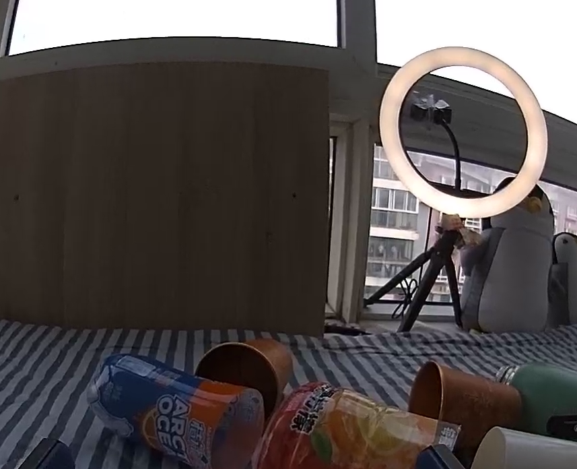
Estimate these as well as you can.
Operator: Which is farther from the spot the photo was taken from, the surface at [545, 176] or the surface at [1, 168]?
Robot: the surface at [545, 176]
Operator: How far into the scene is the surface at [91, 184], counting from the camera? Say it as you would aloud.
Robot: five hundred forty-one millimetres
Operator: How far would I have to move to get from the surface at [1, 168] to the surface at [227, 349] in a straight line? Say it as you would aloud.
Robot: four hundred eighty-four millimetres
